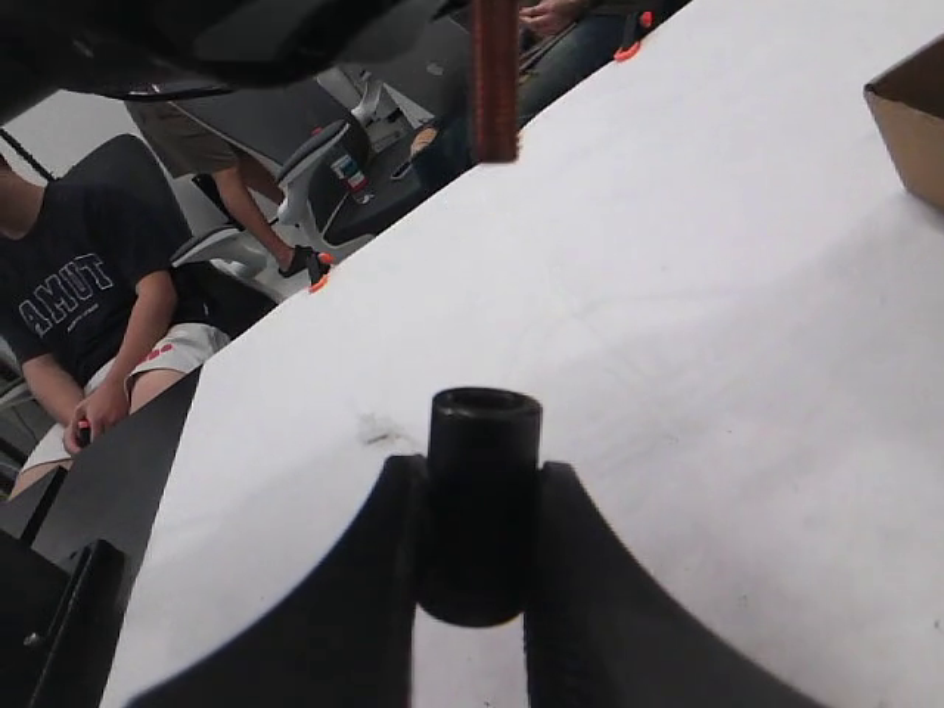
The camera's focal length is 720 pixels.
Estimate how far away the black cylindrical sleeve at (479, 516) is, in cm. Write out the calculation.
Physical span ≈ 3.8 cm
Edges: (470, 626), (490, 388)
Apparent span = sqrt((490 - 470)^2 + (626 - 388)^2) = 239 px
Distance = focal length * physical span / apparent span = 720 * 3.8 / 239 = 11.4 cm
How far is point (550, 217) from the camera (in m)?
0.458
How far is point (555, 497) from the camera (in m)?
0.109
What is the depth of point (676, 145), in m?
0.422
